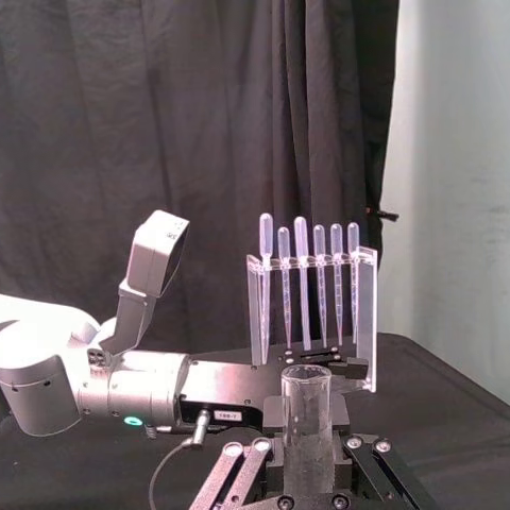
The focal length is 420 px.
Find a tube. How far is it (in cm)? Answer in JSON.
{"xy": [307, 426], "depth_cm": 14.2}
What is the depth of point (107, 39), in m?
1.085
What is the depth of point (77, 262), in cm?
118.9
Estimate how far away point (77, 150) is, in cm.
113.4
